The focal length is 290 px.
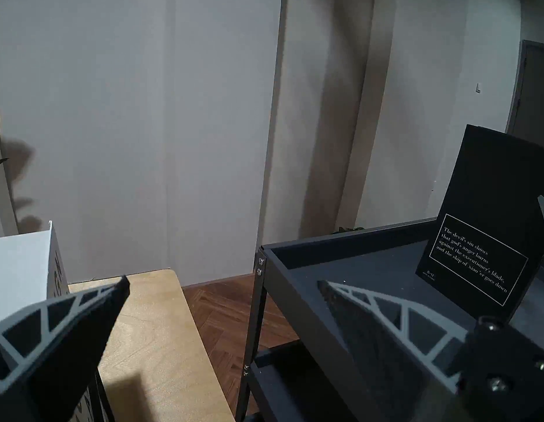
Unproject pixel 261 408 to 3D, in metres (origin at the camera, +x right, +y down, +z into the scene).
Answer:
(-0.011, 0.349, 0.475)

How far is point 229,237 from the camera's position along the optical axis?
1.611 m

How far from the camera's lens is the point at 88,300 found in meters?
0.082

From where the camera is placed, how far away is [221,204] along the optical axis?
149.6 centimetres

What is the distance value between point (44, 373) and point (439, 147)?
2662 millimetres

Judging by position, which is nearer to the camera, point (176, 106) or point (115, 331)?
point (115, 331)

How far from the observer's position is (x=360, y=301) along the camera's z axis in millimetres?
94

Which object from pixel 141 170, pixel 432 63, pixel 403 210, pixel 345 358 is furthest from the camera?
pixel 403 210

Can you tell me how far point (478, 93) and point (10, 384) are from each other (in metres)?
3.590

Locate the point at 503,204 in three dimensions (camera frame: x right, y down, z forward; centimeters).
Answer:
(32.4, -0.9, 37.9)

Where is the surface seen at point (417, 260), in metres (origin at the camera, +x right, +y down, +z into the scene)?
(0.284, 0.096, 0.563)

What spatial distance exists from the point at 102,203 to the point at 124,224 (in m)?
0.173

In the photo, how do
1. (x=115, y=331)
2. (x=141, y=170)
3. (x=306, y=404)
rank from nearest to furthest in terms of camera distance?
(x=115, y=331) → (x=306, y=404) → (x=141, y=170)

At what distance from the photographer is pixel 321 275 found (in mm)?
481

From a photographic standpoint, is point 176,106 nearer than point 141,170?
Yes

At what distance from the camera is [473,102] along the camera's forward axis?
2.672 metres

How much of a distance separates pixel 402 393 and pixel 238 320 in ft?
4.766

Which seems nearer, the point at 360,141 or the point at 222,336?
the point at 222,336

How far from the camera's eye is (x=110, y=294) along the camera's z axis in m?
0.089

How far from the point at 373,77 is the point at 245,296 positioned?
5.123 ft

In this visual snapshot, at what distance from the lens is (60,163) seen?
1.181m

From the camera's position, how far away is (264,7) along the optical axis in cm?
120.0

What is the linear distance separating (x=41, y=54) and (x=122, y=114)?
0.445 m
